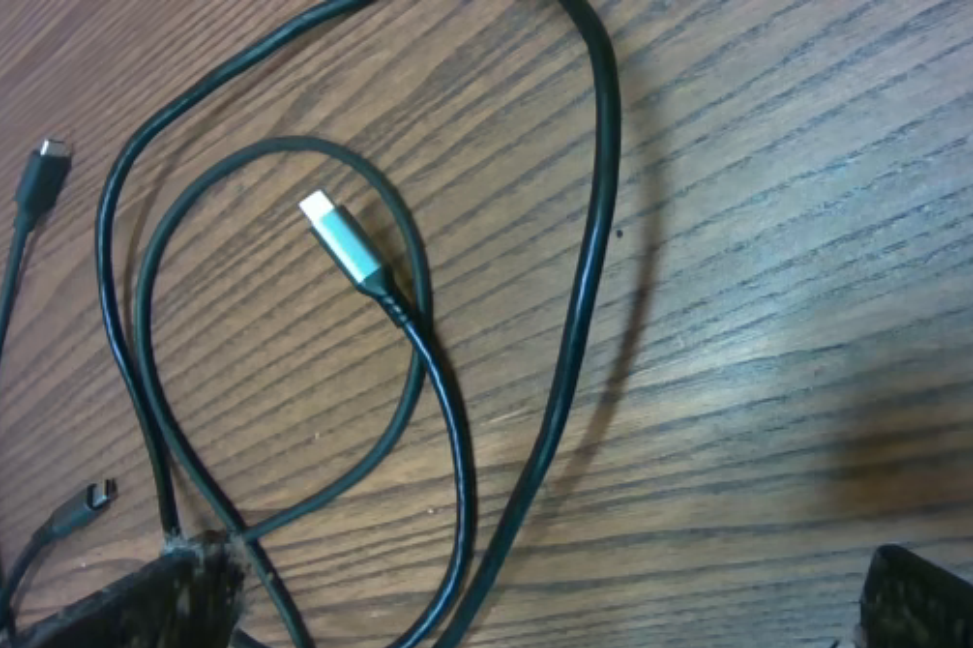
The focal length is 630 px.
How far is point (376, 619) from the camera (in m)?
0.184
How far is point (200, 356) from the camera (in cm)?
21.8
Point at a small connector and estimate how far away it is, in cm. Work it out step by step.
Position in the image: (49, 163)
Opposite edges: (27, 225), (57, 141)
Size in pixels = √((57 - 27)² + (225 - 141)²) = 89 px
Actual size ≈ 3.7 cm
Depth = focal length × actual size / size in pixels = 630 × 3.7 / 89 = 26.2 cm
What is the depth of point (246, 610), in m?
0.207
